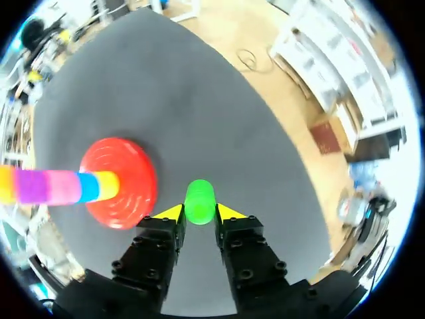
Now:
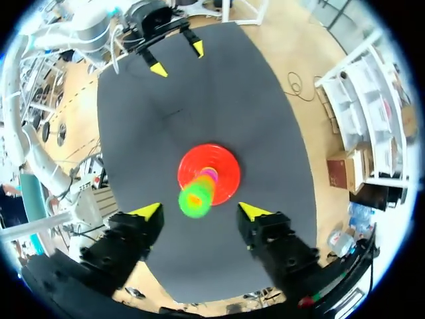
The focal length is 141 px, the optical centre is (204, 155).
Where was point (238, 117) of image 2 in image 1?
[135, 92]
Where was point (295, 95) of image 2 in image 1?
[251, 71]
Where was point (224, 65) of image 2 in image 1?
[123, 46]
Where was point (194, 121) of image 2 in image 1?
[90, 118]
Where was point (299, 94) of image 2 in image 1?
[255, 69]
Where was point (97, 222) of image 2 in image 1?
[62, 260]
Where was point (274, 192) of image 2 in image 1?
[224, 185]
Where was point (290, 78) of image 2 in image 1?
[241, 55]
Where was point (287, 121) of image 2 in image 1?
[212, 69]
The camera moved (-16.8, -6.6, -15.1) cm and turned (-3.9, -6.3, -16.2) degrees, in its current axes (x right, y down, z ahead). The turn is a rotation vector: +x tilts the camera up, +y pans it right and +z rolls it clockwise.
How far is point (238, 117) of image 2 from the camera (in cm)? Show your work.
Match in image 1: (135, 92)
Lens distortion: too large to triangulate
Depth ≈ 39.2 cm
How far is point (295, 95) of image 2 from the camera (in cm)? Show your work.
Match in image 1: (251, 71)
Lens distortion: too large to triangulate
Depth ≈ 109.9 cm
